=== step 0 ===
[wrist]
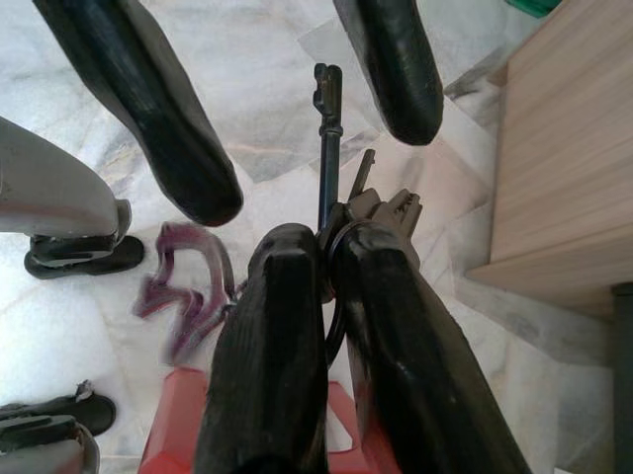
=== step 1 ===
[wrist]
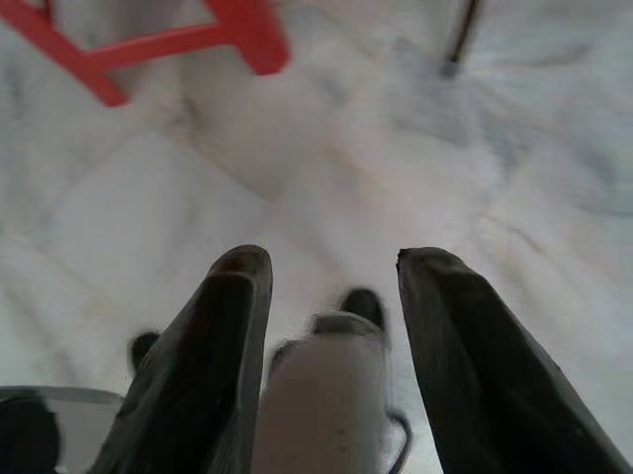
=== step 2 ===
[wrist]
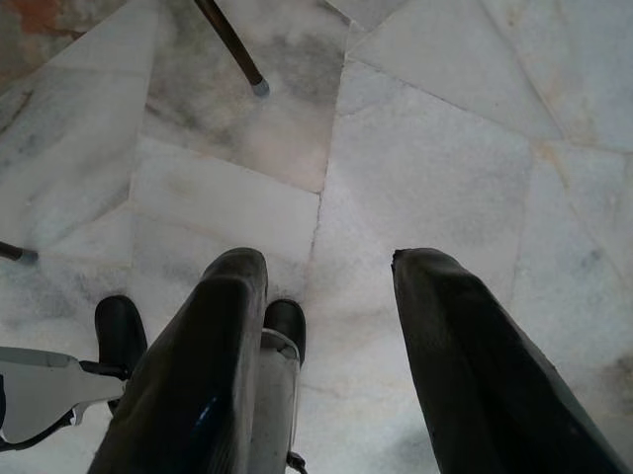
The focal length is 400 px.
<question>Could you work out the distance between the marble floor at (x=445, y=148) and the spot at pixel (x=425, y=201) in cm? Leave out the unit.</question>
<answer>9.2</answer>
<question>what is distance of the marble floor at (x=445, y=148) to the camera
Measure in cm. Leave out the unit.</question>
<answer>64.0</answer>
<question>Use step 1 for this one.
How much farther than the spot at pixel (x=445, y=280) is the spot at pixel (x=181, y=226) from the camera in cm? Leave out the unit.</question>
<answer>59.3</answer>
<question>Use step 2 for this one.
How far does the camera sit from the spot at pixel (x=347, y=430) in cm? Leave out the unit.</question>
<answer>62.9</answer>
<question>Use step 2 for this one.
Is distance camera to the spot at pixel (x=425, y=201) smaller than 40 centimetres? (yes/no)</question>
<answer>No</answer>
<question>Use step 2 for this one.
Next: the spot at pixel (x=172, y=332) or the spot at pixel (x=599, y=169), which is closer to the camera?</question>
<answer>spot at pixel (x=172, y=332)</answer>
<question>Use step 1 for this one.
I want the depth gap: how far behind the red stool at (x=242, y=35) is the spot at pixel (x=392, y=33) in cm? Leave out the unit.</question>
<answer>9.0</answer>
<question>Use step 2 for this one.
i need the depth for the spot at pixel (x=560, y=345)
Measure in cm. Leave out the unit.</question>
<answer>63.0</answer>
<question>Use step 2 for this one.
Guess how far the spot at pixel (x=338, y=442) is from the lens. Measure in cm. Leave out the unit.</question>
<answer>62.9</answer>
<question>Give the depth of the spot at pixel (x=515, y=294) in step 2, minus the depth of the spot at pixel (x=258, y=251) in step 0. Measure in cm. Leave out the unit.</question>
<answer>54.8</answer>
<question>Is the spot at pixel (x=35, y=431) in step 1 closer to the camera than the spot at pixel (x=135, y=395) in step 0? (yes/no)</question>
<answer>Yes</answer>
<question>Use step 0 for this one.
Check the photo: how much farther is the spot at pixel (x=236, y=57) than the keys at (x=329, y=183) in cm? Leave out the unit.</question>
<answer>77.8</answer>
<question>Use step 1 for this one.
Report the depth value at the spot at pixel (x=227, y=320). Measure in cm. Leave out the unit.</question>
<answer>6.5</answer>
